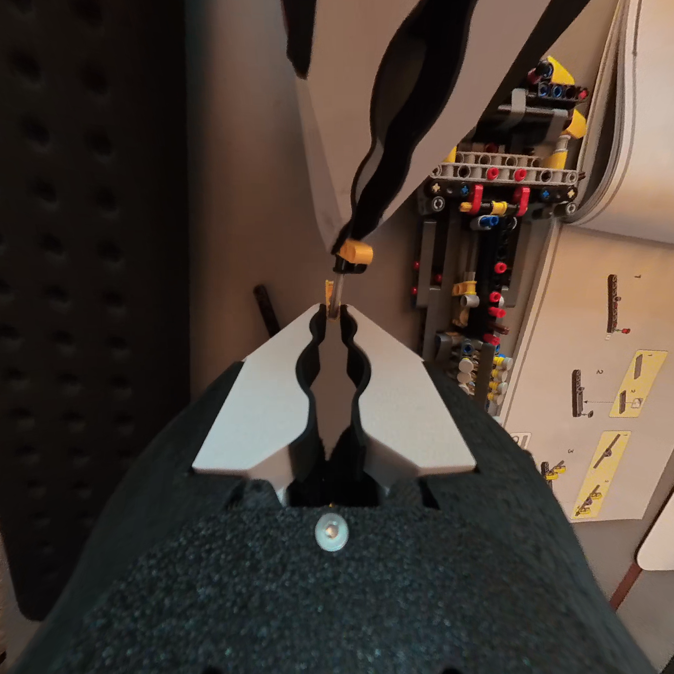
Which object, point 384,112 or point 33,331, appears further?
point 33,331

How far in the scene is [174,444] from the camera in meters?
0.069

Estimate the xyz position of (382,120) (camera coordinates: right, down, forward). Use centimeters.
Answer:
(1.8, -8.7, 11.4)

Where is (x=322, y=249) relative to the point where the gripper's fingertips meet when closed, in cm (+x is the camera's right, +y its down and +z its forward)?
(-0.8, -3.8, 2.0)

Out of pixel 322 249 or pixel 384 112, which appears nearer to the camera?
pixel 384 112

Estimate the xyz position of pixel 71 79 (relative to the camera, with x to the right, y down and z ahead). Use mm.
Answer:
(-108, -104, 115)

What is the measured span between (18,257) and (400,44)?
18.0 centimetres

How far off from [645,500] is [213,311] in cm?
43.6

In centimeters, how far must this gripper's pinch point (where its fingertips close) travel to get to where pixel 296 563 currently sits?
11.9

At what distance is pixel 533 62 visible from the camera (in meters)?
0.085

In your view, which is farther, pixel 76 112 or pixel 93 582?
pixel 76 112

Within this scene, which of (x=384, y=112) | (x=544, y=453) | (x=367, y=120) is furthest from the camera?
(x=544, y=453)

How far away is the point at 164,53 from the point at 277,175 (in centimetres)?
6.3

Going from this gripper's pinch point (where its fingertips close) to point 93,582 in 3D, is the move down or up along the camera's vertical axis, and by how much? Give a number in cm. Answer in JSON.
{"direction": "down", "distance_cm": 5.6}

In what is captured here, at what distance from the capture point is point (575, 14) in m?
0.078

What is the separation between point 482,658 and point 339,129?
0.115 metres

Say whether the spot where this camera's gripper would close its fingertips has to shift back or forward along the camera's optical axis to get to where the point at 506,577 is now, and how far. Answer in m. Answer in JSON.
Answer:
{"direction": "back", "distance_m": 0.108}

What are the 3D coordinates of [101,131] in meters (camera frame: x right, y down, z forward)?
(-0.101, -0.088, 0.121)

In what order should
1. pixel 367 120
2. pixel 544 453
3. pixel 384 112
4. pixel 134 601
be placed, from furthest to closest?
1. pixel 544 453
2. pixel 384 112
3. pixel 367 120
4. pixel 134 601

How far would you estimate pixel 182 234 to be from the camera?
0.143 metres

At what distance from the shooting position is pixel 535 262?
0.197 meters

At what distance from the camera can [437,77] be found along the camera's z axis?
8.6cm

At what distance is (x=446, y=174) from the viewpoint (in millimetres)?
147

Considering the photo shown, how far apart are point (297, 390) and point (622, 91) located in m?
0.235

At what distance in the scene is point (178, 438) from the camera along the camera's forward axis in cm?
7.0

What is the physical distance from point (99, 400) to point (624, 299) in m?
0.352

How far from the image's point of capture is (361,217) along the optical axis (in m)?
0.120
